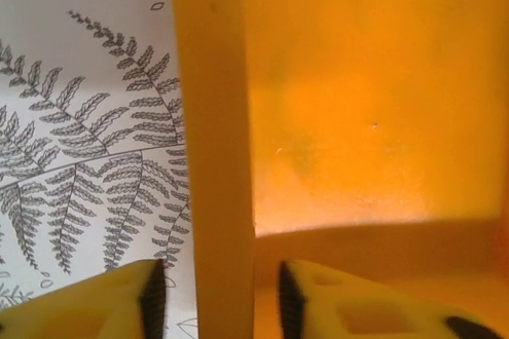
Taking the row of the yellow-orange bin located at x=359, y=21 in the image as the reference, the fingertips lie below it.
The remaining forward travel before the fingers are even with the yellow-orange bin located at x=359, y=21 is 6.2 cm.
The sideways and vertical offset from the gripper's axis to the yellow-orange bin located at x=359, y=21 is 4.4 cm right and 4.8 cm up.
